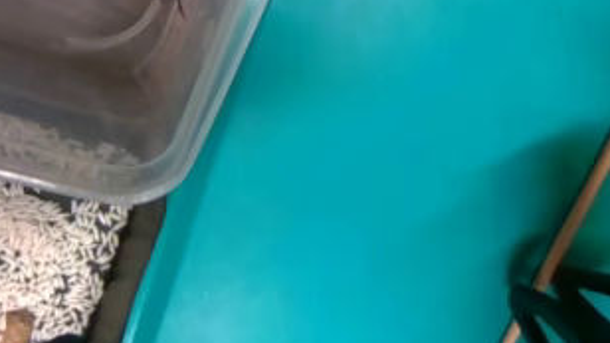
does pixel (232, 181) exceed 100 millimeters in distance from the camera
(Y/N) Y.
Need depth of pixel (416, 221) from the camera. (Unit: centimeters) 32.7 centimeters.
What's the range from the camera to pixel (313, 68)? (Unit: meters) 0.291 meters.
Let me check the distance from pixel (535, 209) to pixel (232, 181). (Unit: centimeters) 16.2 centimeters.
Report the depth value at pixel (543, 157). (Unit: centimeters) 32.7 centimeters.
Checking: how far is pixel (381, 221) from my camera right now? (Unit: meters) 0.324 meters.
